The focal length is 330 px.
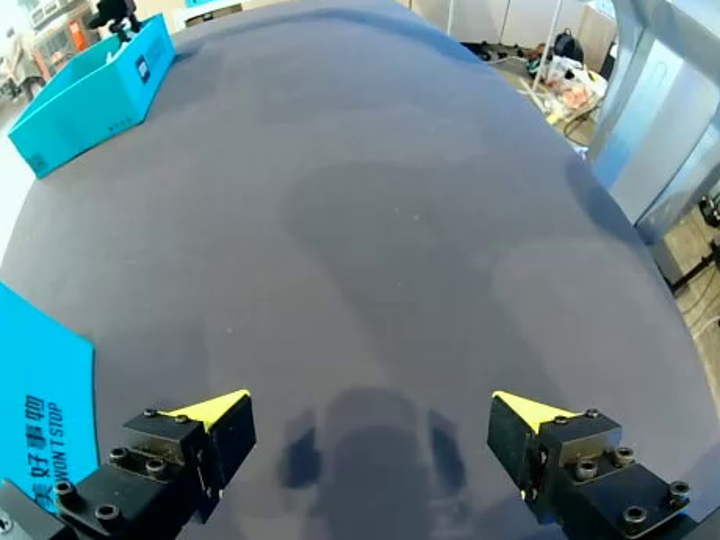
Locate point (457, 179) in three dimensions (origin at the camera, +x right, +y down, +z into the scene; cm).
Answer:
(10.8, -10.1, 34.7)

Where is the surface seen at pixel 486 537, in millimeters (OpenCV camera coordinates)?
(92, 201, 174)

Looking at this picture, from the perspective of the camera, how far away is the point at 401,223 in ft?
1.044

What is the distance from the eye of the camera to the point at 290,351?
258 millimetres

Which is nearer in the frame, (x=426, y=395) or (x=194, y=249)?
(x=426, y=395)

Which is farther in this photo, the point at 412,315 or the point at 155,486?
the point at 412,315

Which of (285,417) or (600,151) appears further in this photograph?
(600,151)

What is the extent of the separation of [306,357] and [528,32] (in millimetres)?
2959

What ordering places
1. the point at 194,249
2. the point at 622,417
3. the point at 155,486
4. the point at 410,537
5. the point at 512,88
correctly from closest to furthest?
the point at 155,486 < the point at 410,537 < the point at 622,417 < the point at 194,249 < the point at 512,88

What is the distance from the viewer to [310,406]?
0.771ft

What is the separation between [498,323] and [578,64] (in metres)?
2.610

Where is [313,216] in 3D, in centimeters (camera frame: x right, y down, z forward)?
(-4.6, -5.3, 32.5)

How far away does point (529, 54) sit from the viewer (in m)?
2.056

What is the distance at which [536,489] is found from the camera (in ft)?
0.214

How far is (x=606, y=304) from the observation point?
265 mm

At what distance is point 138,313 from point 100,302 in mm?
66

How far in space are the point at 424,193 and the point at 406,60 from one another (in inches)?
13.60

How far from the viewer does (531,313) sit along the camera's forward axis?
0.266 metres

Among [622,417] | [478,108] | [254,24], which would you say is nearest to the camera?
[622,417]

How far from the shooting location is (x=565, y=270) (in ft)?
0.939

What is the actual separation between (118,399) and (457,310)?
1.065ft

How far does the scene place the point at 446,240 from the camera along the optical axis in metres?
0.307

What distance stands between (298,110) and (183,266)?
0.891ft
